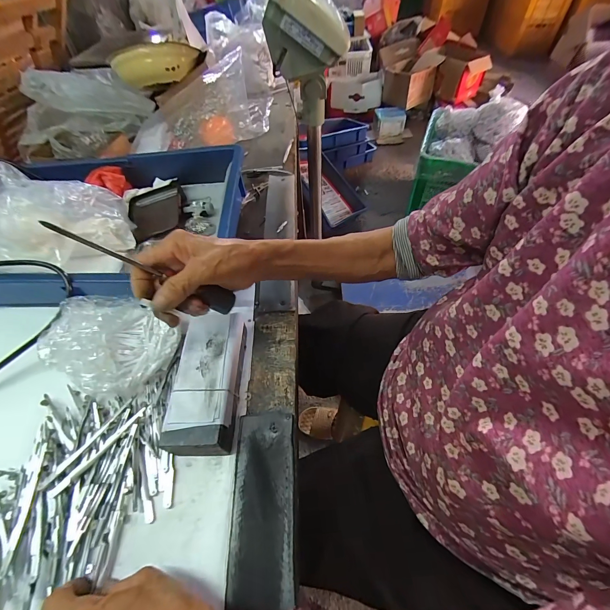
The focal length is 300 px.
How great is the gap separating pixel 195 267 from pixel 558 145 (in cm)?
27.8

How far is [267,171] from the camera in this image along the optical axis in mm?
640

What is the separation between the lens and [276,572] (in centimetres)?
24.3

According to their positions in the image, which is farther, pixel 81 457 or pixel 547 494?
pixel 81 457

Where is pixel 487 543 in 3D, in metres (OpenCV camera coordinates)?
(0.148, 0.193, 0.239)

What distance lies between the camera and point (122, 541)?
0.889 feet

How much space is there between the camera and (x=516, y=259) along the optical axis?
208mm

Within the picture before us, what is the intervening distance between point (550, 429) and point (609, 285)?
0.094 metres

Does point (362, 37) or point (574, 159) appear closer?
point (574, 159)

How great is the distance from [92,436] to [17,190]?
339 millimetres

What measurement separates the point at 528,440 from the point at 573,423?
0.028 m

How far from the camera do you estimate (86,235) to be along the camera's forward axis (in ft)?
1.417

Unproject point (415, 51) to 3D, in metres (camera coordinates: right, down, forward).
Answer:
(0.746, -1.703, 1.990)

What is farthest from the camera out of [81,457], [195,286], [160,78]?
[160,78]

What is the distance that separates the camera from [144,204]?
21.43 inches

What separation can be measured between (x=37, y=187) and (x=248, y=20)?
87.3 centimetres

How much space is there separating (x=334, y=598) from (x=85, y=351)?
1.351 feet

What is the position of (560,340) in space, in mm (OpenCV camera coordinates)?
(147, 21, 170)

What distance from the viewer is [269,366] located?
366 mm

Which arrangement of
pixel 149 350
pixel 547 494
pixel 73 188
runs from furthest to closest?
pixel 73 188 → pixel 149 350 → pixel 547 494

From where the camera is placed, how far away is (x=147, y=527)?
0.275m

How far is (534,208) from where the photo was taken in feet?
0.708

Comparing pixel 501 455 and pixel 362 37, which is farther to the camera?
pixel 362 37
